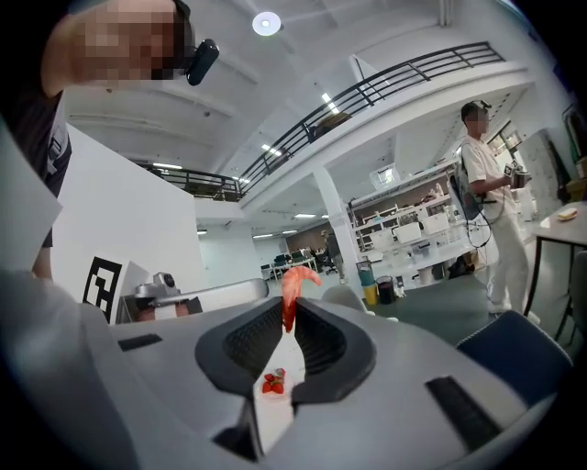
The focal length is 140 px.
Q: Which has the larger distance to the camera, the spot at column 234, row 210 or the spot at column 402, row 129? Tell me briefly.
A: The spot at column 234, row 210.
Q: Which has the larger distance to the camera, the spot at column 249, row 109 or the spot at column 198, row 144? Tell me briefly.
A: The spot at column 198, row 144.
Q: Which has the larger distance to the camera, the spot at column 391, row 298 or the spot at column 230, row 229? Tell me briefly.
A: The spot at column 230, row 229.
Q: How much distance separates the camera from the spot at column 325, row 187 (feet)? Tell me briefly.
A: 7.3 ft from the camera.
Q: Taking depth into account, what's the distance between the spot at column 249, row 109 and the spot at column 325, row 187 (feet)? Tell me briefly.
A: About 11.8 ft.
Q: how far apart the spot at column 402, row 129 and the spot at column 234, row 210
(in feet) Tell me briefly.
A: Around 12.9 ft, point to point.
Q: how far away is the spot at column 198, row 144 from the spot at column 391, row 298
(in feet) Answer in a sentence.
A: It comes to 23.1 ft.
